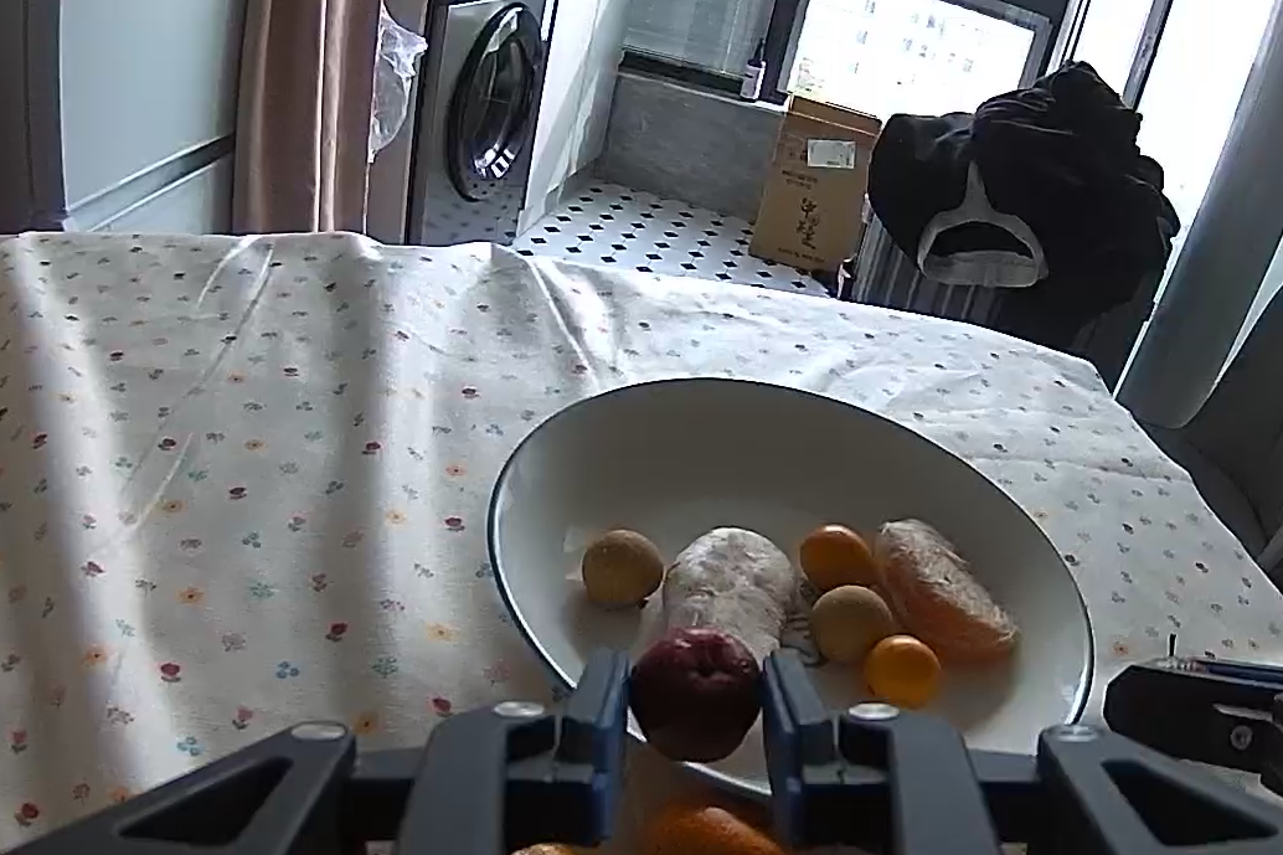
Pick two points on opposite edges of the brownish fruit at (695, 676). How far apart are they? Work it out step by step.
Physical size ≈ 2.0 cm
Edge pixels: (695, 628), (695, 760)
Size in the image = 760 - 628 = 132 px
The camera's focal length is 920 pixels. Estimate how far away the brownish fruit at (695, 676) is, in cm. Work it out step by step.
Distance = focal length × physical size / size in the image = 920 × 2.0 / 132 = 13.9 cm
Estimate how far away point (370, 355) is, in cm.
39.6
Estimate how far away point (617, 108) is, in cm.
279.2
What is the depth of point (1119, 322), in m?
1.278
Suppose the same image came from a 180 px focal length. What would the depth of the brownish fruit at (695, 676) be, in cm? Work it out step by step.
Distance = focal length × physical size / size in the image = 180 × 2.0 / 132 = 2.7 cm
